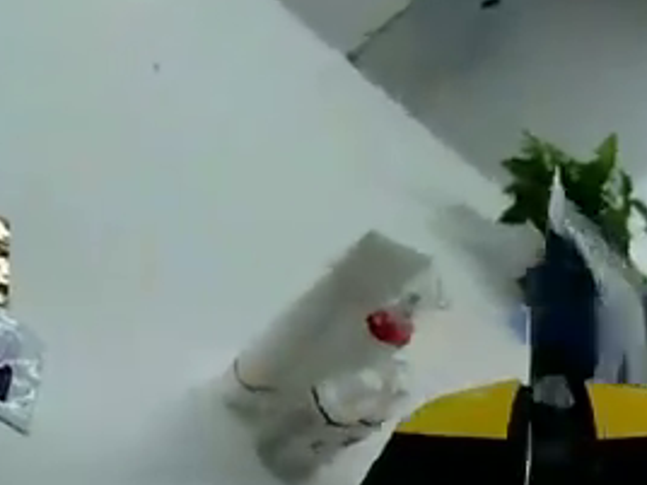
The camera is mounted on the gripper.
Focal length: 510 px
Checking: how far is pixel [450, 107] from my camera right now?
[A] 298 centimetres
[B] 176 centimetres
[A] 298 centimetres
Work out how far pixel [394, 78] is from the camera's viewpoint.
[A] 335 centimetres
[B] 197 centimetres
[A] 335 centimetres
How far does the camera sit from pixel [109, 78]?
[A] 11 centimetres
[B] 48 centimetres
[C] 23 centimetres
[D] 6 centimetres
[B] 48 centimetres
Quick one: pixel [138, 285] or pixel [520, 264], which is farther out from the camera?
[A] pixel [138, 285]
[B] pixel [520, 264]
[B] pixel [520, 264]
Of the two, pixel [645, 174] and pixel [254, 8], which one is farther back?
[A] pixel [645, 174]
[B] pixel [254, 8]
[A] pixel [645, 174]
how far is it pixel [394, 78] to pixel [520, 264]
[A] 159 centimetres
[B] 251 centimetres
[B] 251 centimetres
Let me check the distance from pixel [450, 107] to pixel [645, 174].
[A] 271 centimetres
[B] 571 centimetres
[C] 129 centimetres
[C] 129 centimetres
